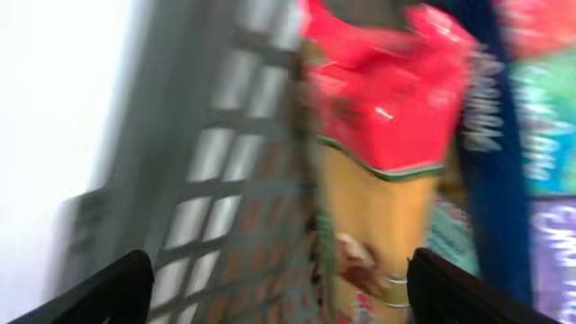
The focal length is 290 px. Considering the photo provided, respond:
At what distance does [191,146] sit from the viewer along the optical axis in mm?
142

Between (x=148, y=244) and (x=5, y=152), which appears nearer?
(x=5, y=152)

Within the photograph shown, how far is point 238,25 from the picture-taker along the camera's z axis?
0.134 meters

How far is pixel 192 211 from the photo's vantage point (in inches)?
6.24

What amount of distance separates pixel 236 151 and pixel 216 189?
0.95 inches

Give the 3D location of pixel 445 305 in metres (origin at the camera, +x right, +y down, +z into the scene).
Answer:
(0.044, 0.040, 0.081)

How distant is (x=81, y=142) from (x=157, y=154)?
0.031m

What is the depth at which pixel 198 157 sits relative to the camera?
0.148 m

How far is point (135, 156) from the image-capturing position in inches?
5.05

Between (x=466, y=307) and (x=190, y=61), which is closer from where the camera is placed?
(x=466, y=307)

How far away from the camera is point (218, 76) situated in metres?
0.137

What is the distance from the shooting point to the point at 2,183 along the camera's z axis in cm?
12.0

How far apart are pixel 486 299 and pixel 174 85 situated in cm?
12.9

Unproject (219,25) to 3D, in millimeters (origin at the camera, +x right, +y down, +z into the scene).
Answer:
(-31, -61, 128)

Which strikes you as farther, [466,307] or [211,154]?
[211,154]

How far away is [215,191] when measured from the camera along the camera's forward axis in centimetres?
16.6

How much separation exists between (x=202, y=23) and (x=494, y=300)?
0.136 metres

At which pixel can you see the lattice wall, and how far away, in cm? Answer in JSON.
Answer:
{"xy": [217, 181], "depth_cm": 16.3}
